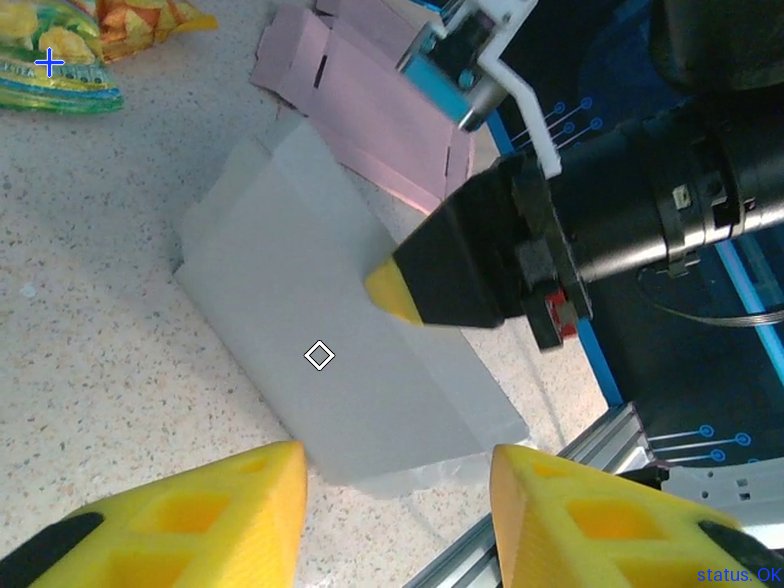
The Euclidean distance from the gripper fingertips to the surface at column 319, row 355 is twenty centimetres.
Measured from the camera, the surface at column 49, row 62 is thirty-one centimetres away.
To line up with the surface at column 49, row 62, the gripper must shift left.
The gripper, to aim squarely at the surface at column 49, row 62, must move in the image up.
